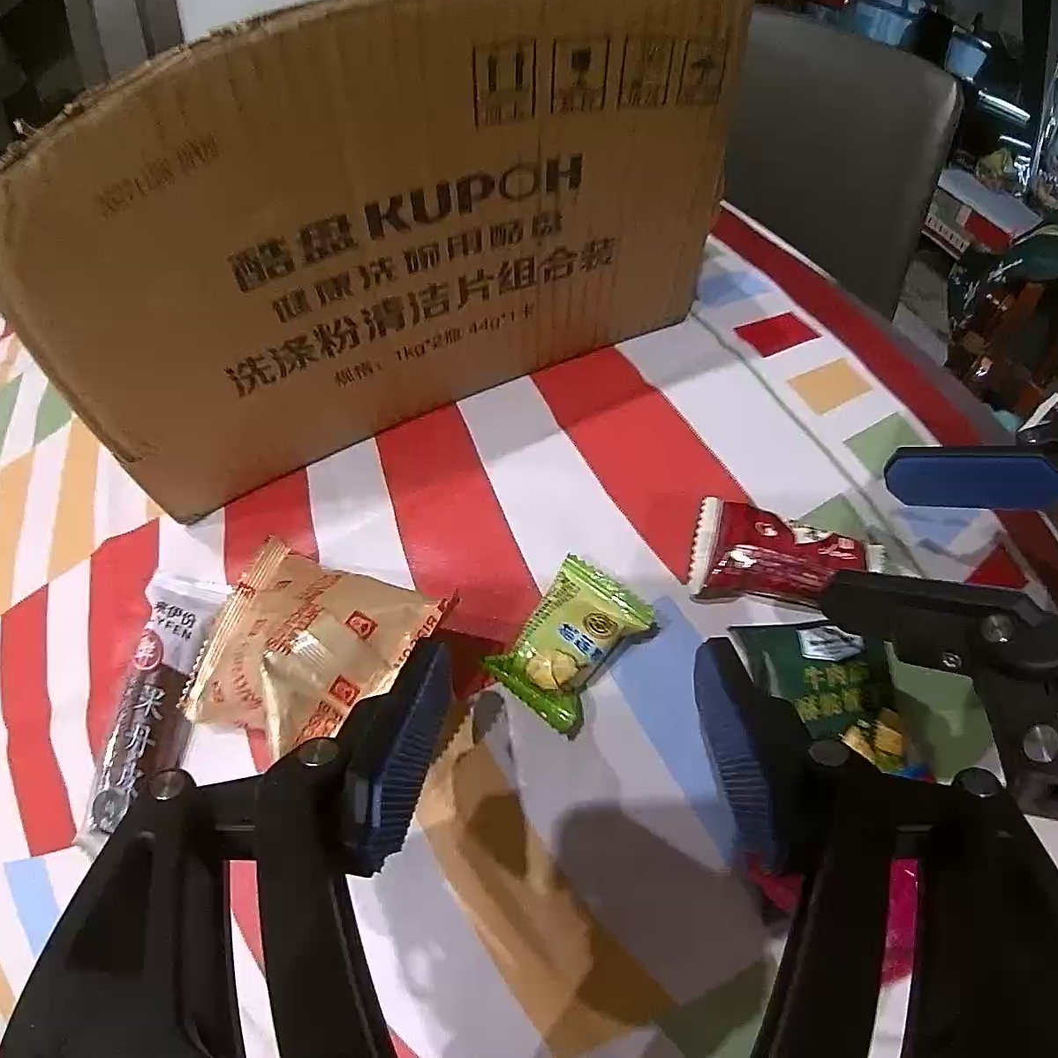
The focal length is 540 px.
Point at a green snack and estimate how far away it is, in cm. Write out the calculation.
Pixel: (585, 613)
Opposite edges: (523, 701), (617, 581)
Span in the image = √((617 - 523)² + (701 - 581)²) = 152 px
Physical span ≈ 4.3 cm
Depth = focal length · physical span / span in the image = 540 · 4.3 / 152 = 15.3 cm
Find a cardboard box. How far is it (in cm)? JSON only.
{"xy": [336, 218], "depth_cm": 11.5}
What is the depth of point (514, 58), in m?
0.098
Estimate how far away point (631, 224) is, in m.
0.166
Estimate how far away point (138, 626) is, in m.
0.149
